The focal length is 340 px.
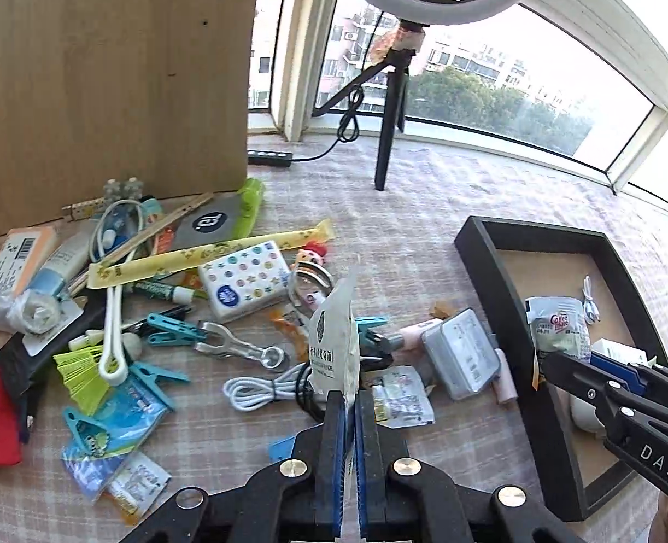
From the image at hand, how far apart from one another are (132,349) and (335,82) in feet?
1.393

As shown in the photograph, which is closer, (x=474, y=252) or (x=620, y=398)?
(x=620, y=398)

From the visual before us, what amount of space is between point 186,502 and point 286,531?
0.024m

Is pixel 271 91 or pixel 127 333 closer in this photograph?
pixel 127 333

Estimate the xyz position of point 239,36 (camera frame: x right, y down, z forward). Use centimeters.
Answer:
(-9.2, -22.8, 25.6)

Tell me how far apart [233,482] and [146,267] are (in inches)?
7.41

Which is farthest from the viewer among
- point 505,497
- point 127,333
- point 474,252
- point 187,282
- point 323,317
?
point 474,252

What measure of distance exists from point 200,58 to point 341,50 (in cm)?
21.7

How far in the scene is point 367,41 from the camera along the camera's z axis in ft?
1.288

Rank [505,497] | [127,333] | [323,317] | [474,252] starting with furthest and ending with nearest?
[474,252]
[127,333]
[323,317]
[505,497]

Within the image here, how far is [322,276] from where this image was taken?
0.281m

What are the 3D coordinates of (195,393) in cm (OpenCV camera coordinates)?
(-10.9, 9.3, 23.5)

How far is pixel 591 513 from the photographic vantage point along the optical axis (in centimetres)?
16.9

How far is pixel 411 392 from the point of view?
0.247 m

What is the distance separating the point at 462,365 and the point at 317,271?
139mm

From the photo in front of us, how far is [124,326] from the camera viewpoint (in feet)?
0.784

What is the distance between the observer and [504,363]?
0.275 meters

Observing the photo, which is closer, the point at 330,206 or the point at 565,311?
the point at 565,311

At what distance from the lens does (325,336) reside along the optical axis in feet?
0.443

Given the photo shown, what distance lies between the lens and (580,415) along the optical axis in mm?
249

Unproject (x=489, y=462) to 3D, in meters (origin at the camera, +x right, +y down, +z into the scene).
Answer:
(0.135, 0.163, 0.234)

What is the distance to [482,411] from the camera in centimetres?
26.4

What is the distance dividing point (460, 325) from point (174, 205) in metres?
0.318
